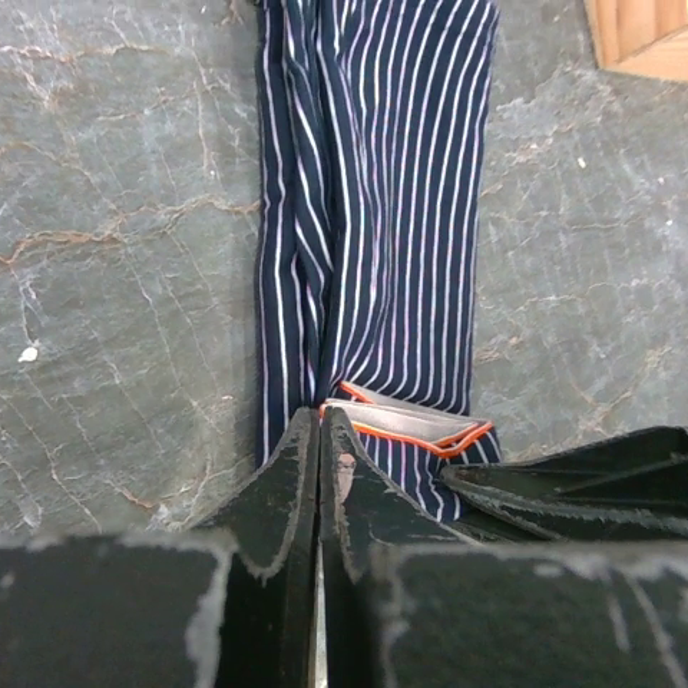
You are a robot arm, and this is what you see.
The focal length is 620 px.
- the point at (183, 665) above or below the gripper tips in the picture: below
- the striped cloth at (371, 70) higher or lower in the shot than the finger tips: higher
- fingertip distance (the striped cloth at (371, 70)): 0.151 m
